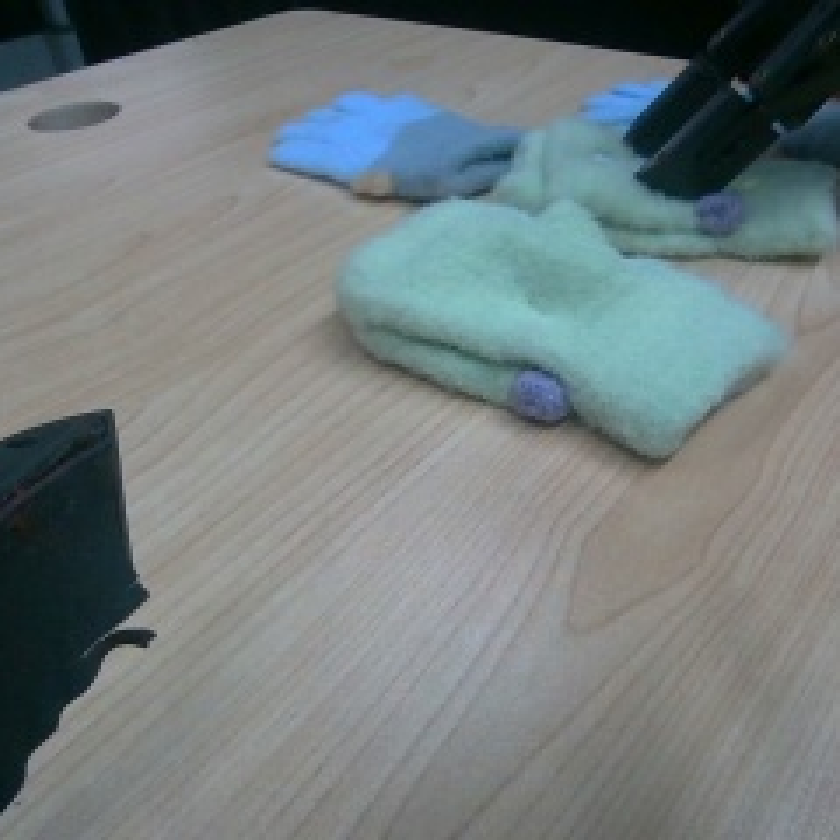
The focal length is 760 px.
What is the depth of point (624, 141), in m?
0.282
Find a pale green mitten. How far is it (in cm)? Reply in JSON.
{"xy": [495, 295], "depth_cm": 20.7}
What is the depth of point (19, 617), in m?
0.071
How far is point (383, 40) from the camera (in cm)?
50.8
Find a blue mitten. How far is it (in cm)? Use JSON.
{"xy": [386, 145], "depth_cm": 32.3}
